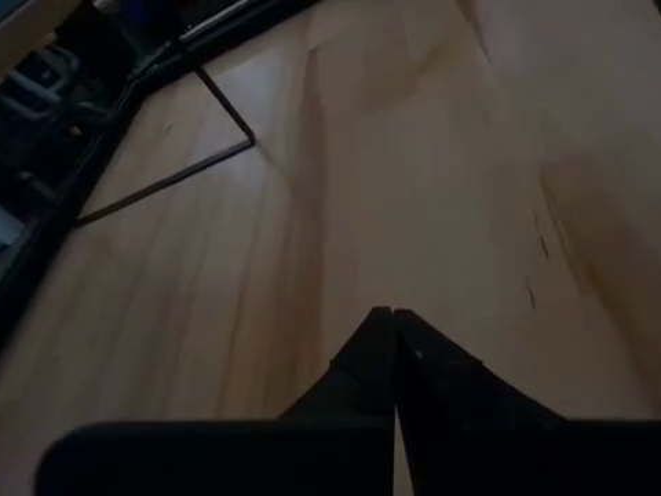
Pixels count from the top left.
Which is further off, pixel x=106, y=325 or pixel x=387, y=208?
pixel x=106, y=325
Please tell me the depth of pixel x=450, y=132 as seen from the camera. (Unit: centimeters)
24.1
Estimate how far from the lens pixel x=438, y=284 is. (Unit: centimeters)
18.4
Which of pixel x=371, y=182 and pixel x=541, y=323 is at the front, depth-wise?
pixel x=541, y=323
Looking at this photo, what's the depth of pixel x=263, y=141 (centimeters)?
34.5
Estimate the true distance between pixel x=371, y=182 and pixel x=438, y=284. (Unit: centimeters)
8.6
